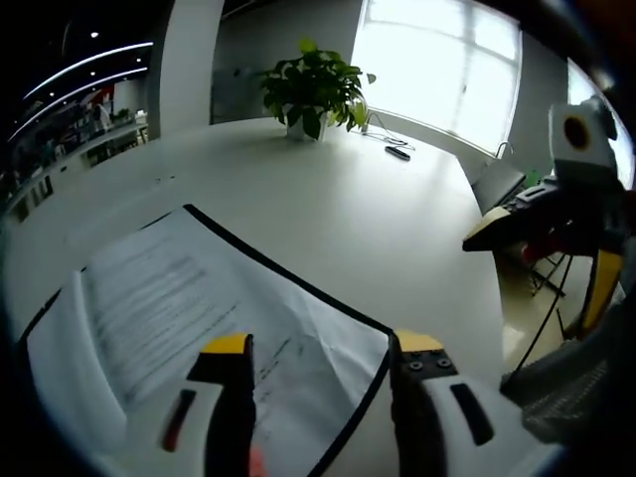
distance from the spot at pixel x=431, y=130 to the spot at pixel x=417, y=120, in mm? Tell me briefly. approx 178 mm
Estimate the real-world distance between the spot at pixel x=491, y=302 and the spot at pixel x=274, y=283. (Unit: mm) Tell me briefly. Roughly 261 mm in a straight line.
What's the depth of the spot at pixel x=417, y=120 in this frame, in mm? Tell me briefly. It's about 1697 mm away.
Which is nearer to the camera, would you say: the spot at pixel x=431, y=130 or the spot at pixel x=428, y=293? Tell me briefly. Looks like the spot at pixel x=428, y=293.
